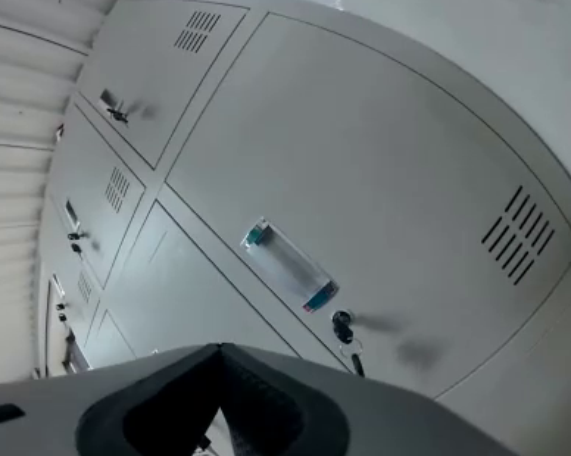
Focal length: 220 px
Of the surface at <352, 139> and the surface at <84, 309>, the camera is farther from the surface at <84, 309>.
Measured from the camera, the surface at <405, 331> is 19.9 centimeters away.
By my estimate, the surface at <306, 189> is 22.1 centimeters from the camera.
The direct distance between the surface at <84, 309> and the surface at <306, 189> works out to 59.1 centimeters.
The surface at <16, 165> sits 79.2 centimeters from the camera.
